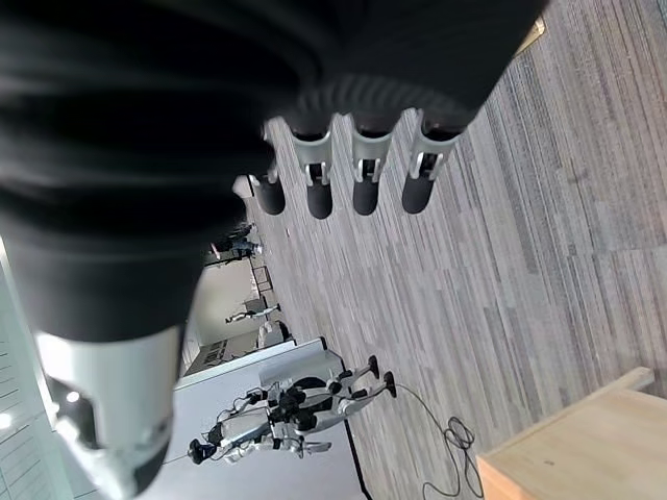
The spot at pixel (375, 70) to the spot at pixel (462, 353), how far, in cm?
About 154.3 cm

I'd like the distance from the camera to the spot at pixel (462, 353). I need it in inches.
About 55.9 in

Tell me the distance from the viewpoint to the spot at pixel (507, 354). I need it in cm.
About 118.6 cm

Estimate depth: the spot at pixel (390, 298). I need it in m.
About 1.924 m

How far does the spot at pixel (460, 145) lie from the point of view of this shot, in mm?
About 1185 mm

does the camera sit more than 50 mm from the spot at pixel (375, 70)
Yes

